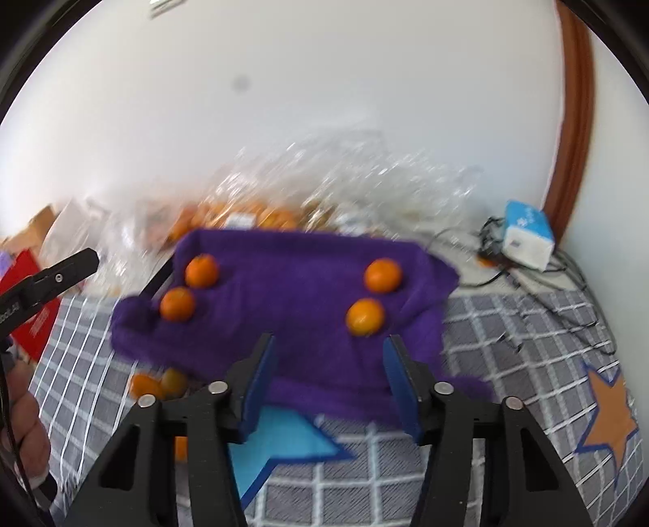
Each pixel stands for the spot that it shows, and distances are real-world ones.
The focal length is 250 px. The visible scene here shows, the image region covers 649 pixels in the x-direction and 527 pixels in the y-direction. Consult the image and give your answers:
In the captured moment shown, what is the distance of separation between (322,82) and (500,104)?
323mm

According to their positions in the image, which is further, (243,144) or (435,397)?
(243,144)

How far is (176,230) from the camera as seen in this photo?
353 mm

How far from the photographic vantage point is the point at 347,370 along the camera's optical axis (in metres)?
0.21

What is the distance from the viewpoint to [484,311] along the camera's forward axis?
0.25 meters

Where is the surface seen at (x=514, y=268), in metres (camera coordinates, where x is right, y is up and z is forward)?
(0.283, 0.011, 0.308)

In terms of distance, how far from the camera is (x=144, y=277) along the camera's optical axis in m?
0.29

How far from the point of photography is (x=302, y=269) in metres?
0.31

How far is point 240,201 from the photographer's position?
0.38 m

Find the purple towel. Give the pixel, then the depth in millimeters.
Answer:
(284, 292), 284 millimeters

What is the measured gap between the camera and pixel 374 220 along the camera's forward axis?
33.6 cm

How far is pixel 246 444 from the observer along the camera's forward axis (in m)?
0.16

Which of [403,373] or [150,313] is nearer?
[403,373]

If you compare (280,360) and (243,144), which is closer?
(280,360)

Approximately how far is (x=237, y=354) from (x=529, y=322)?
1.109ft

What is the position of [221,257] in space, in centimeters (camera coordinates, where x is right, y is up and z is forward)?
(-15.5, 2.7, 33.4)

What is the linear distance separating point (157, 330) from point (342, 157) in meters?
0.36

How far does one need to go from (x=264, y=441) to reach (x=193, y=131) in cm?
49.4
